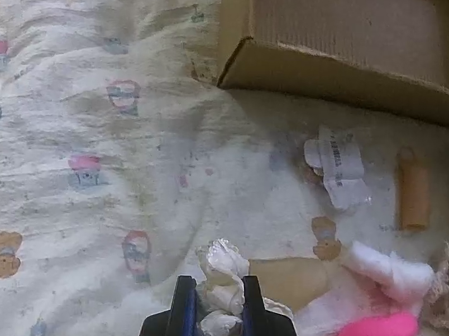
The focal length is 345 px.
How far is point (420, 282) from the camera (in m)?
0.172
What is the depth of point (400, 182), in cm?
22.3
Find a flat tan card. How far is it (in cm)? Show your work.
Location: (293, 279)
Edge pixels: (295, 257), (295, 312)
Size in pixels = 312 - 257 = 55 px
Real size ~ 3.1 cm
Distance from the camera = focal length * real size / size in pixels = 345 * 3.1 / 55 = 19.4 cm
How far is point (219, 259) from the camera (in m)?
0.119
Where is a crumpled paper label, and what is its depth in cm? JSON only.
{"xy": [338, 163], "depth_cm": 20.8}
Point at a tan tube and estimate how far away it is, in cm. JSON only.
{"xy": [413, 190], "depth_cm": 21.7}
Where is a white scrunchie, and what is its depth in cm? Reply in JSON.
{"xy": [221, 296], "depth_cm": 10.9}
